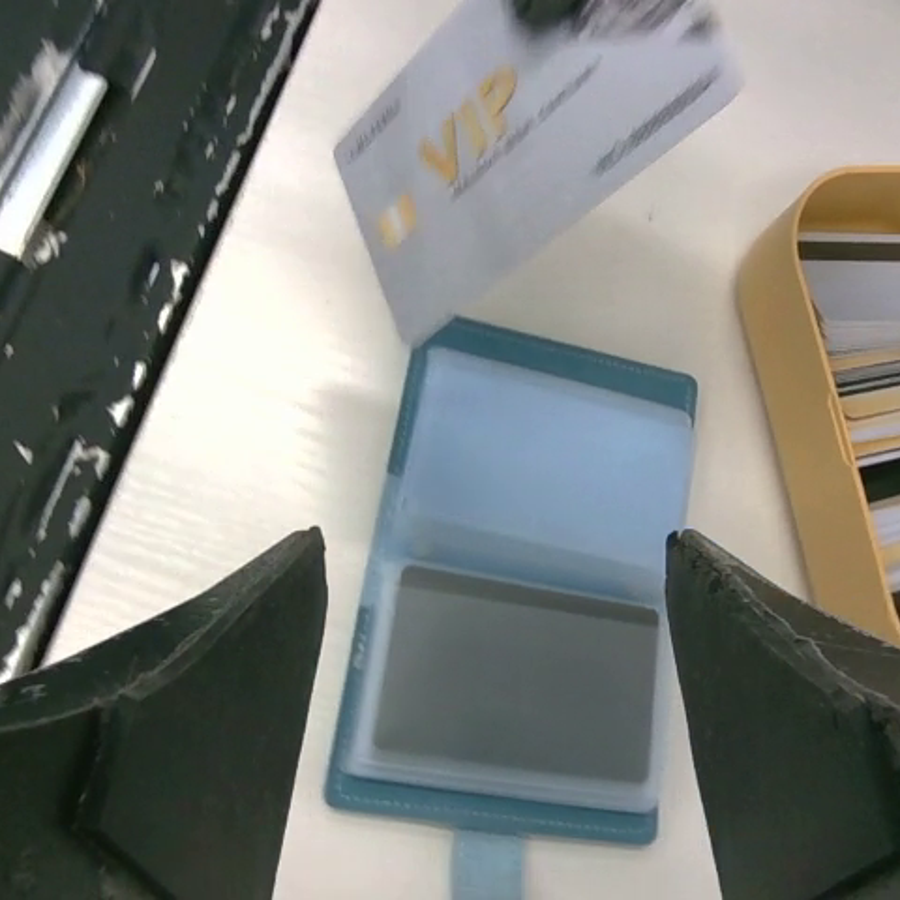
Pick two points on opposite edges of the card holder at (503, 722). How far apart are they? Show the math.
Actual size: about 15.7 cm
Edges: (487, 828), (566, 345)
Size in the image = sqrt((566 - 487)^2 + (828 - 345)^2) = 489 px
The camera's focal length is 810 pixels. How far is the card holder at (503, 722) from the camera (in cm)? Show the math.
Distance from the camera = focal length * actual size / size in the image = 810 * 15.7 / 489 = 26.0 cm
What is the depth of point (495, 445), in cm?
26.5
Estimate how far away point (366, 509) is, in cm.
25.9
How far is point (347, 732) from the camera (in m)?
0.233
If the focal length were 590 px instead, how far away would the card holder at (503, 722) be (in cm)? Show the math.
Distance from the camera = focal length * actual size / size in the image = 590 * 15.7 / 489 = 18.9 cm
